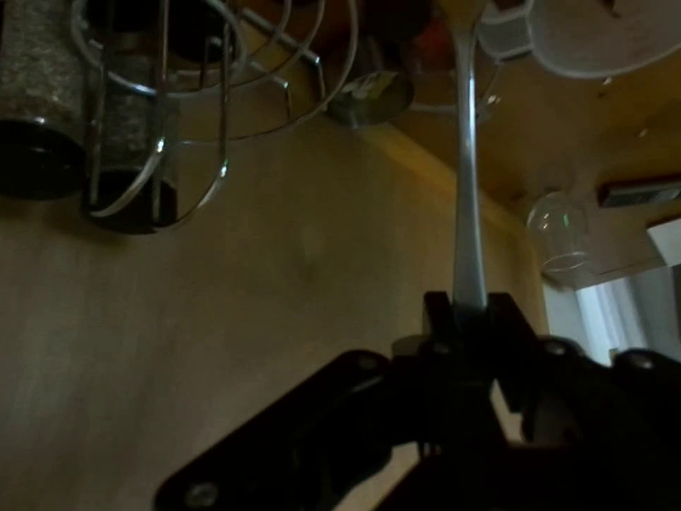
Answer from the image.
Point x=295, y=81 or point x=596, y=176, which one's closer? point x=295, y=81
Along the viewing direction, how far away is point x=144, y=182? 257 mm
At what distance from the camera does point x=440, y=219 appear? 634 mm
